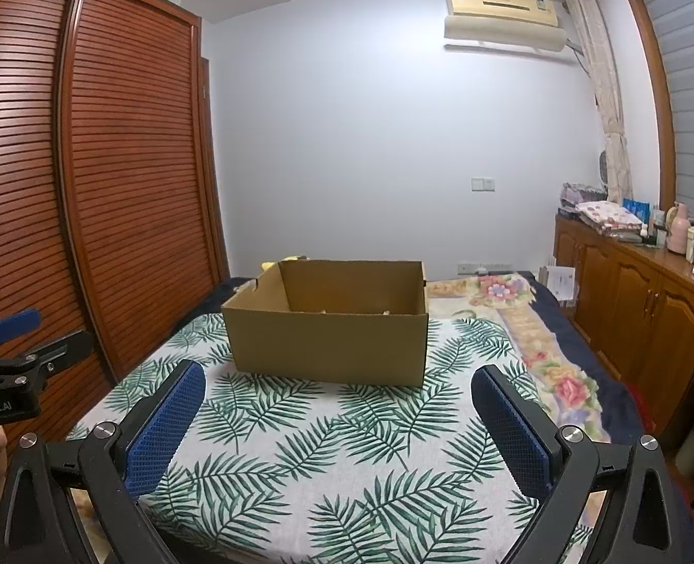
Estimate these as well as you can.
What's the z-distance of the spot at pixel (198, 87) from the camera, in metres? Answer: 1.13 m
Along the viewing direction, how far away is the spot at pixel (593, 244), in metres? Answer: 1.46 m
How far is the spot at pixel (297, 328) from me, looking through this camera, in metres? Answer: 0.45 m
I need to know which is nearer the camera, the spot at pixel (487, 298) or the spot at pixel (569, 177). Answer: the spot at pixel (487, 298)
